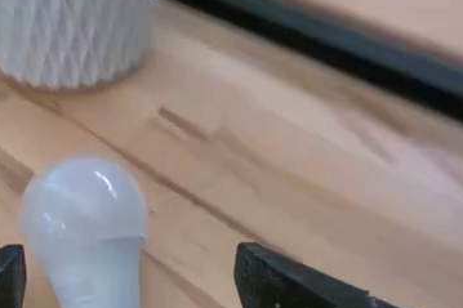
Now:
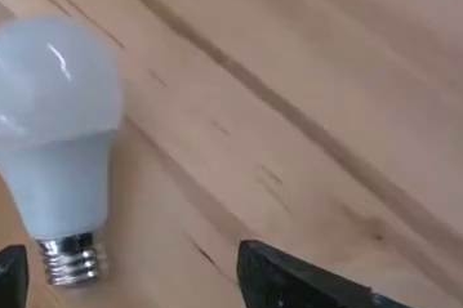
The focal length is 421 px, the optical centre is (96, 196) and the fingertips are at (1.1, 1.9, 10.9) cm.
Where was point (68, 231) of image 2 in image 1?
out of view
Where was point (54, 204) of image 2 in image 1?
[97, 296]
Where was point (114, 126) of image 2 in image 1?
[142, 235]
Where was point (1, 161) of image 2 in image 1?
[56, 261]
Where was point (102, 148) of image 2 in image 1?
[134, 254]
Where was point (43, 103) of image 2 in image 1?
[91, 213]
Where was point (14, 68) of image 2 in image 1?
[69, 190]
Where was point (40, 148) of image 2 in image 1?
[87, 248]
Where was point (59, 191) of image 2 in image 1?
[102, 285]
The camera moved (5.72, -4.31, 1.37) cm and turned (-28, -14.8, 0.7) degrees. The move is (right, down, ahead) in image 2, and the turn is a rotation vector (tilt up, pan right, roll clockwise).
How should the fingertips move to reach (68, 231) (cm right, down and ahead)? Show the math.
In image 1: out of view, so can't triangulate
Depth by eye: about 14.1 cm
Right of the camera = (x - centre x) * depth / focal length = (68 - 96) * 14.1 / 421 = -0.9 cm
Down from the camera = (y - centre y) * depth / focal length = (231 - 196) * 14.1 / 421 = 1.2 cm
From the fingertips = (right, down, depth) - fingertips = (-0.9, 1.2, 14.1) - (1.1, 1.9, 10.9) = (-2.0, -0.7, 3.2) cm
Between the fingers? no
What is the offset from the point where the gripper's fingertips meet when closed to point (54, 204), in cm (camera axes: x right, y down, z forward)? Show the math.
In image 1: (97, 296)
Lens distortion: small
Without the rotation = (97, 296) rotated by (28, 14.8, -0.7) degrees = (211, 84)
Shift in x = 211 - 54 = 157 px
Pixels from centre = 211 - 96 = 115 px
Depth = (focal length * move right - pixels from centre * move ahead) / shift = (421 * 5.72 - 115 * 1.37) / 157 = (2408.12 - 157.55) / 157 = 2250.57 / 157 = 14.3 cm
Right of the camera = (x - centre x) * depth / focal length = (54 - 96) * 14.3 / 421 = -1.4 cm
Down from the camera = (y - centre y) * depth / focal length = (204 - 196) * 14.3 / 421 = 0.3 cm
From the fingertips = (right, down, depth) - fingertips = (-1.4, 0.3, 14.3) - (1.1, 1.9, 10.9) = (-2.5, -1.6, 3.4) cm
Between the fingers? no
